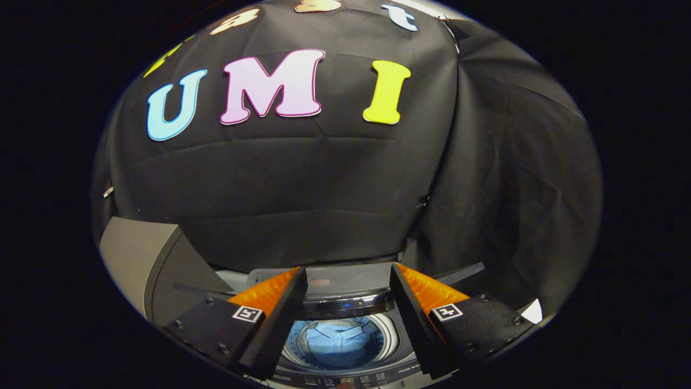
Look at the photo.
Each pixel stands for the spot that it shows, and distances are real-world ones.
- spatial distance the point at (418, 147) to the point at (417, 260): 71.5 cm.
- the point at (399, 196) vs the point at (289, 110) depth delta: 30.4 cm.
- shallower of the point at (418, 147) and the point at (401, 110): The point at (401, 110).
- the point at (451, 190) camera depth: 69.3 cm.
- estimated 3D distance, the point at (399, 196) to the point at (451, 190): 24.2 cm.
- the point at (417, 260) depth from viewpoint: 93.4 cm.
